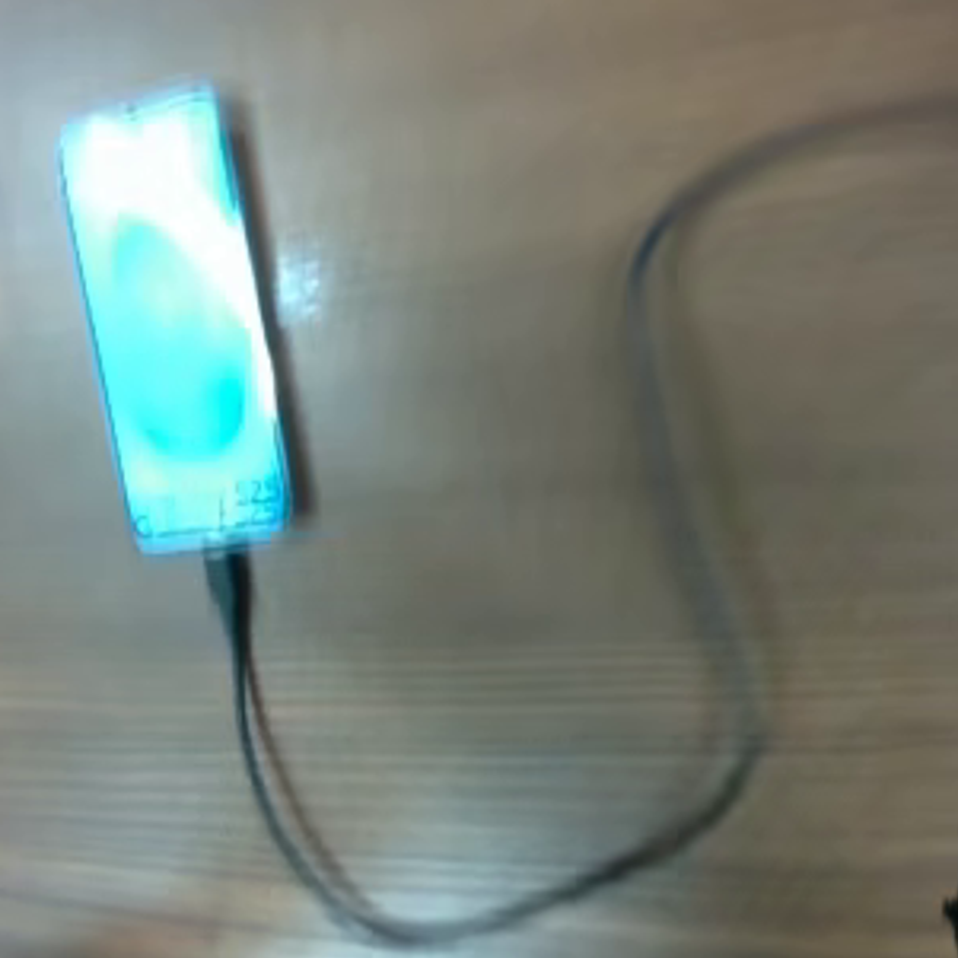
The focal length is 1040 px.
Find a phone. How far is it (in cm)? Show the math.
Position in the image: (144, 154)
Opposite edges: (136, 99), (217, 547)
Span in the image = sqrt((217 - 136)^2 + (547 - 99)^2) = 455 px
Actual span: about 15.4 cm
Depth = focal length * actual span / span in the image = 1040 * 15.4 / 455 = 35.2 cm
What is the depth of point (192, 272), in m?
0.347
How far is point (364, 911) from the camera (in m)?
0.374
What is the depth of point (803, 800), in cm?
31.5
